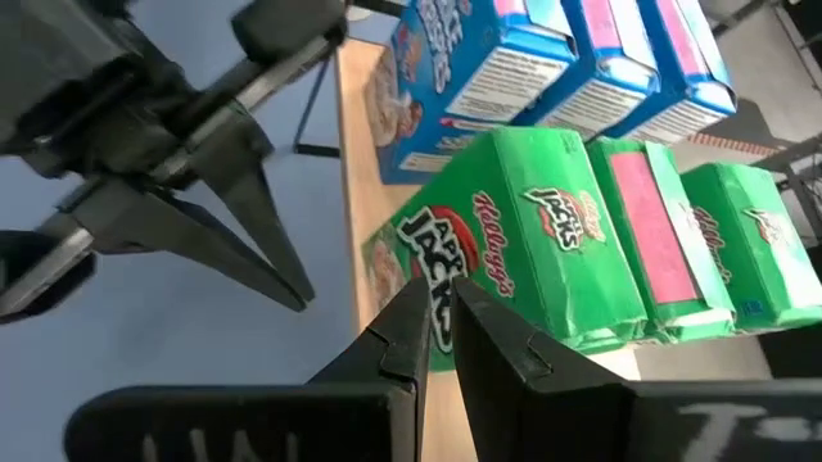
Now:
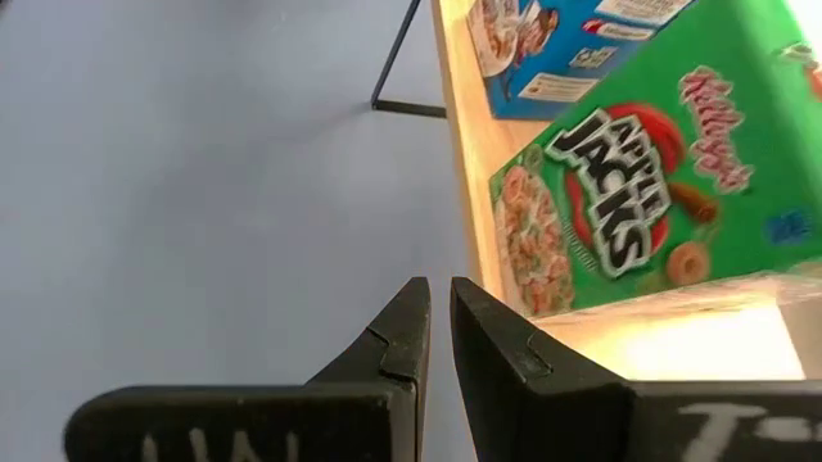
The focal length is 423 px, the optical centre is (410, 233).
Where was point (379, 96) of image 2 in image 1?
[300, 140]
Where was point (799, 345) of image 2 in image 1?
hidden
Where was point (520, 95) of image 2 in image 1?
[401, 167]
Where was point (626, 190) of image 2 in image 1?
[447, 280]
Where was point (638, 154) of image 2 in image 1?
[453, 252]
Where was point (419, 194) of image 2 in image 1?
[336, 235]
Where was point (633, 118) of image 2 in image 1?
[448, 221]
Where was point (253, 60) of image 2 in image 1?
hidden
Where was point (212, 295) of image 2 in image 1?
[120, 341]
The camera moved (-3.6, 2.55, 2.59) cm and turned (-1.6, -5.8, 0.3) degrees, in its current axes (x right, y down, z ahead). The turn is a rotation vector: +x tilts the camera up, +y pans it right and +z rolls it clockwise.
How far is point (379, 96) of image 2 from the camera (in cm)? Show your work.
Same point in image 1: (300, 140)
Lens distortion: small
With the camera's turn undone = (300, 140) rotated by (1.6, 5.8, -0.3) degrees = (344, 130)
Parallax in x = 344 − 379 = -35 px
Pixels from centre = 344 − 410 = -66 px
Depth = (focal length × move right − pixels from centre × move ahead) / parallax = (423 × (-3.6) − (-66) × 2.59) / (-35) = (-1522.8 − (-170.94)) / (-35) = -1351.86 / (-35) = 38.6 cm
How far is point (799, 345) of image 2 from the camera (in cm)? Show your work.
Same point in image 1: hidden, so can't triangulate
Depth by eye ≈ 24.4 cm
